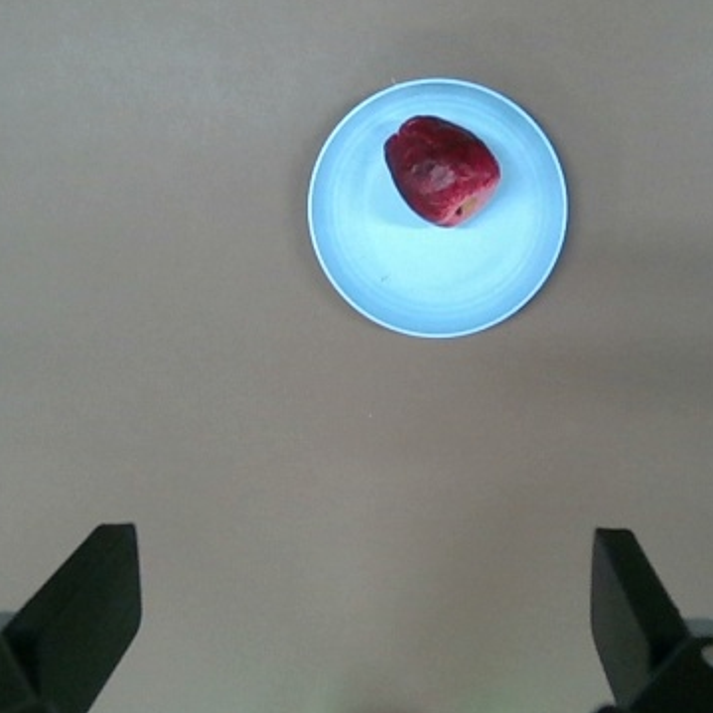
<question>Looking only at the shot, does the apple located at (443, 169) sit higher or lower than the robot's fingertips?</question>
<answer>The apple located at (443, 169) is higher in the shot.</answer>
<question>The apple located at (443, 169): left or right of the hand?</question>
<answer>That's right.</answer>
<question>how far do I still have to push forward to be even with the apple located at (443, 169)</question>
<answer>Looks like 15.3 in.</answer>
